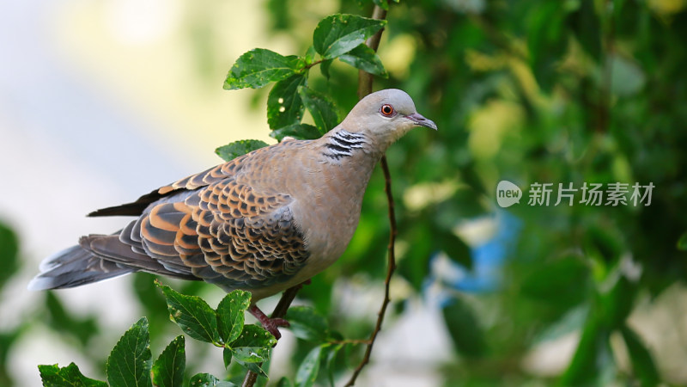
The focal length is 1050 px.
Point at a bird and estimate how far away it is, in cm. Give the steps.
Pixel: (248, 212)
Endpoints: (28, 288), (434, 126)
Apparent span = sqrt((434 - 28)**2 + (288 - 126)**2) = 437 px
Actual span ~ 31.0 cm
Depth = focal length * actual span / apparent span = 1050 * 31.0 / 437 = 74.5 cm
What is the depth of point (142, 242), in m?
0.77
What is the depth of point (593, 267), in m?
1.02
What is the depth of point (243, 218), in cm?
74.3
